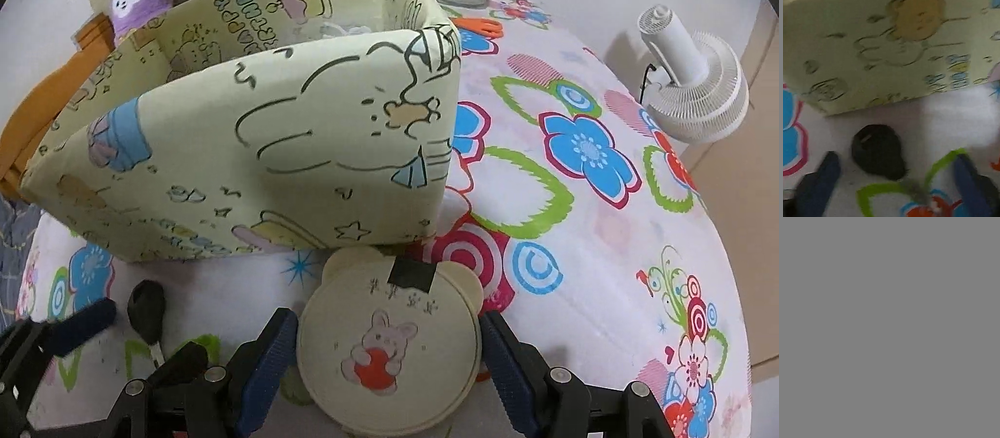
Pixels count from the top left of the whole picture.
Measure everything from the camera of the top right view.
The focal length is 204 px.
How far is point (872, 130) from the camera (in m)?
0.13
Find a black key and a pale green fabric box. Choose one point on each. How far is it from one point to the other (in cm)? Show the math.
Black key: at (878, 152), depth ≈ 12.4 cm
Pale green fabric box: at (909, 18), depth ≈ 6.7 cm
Offset across the image ≈ 6.2 cm
Depth offset = 12.4 - 6.7 = 5.7 cm
Straight-line distance = √(offset across the image² + depth offset²) = √(6.2² + 5.7²) = 8.4 cm
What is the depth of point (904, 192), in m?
0.12
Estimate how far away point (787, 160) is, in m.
0.12
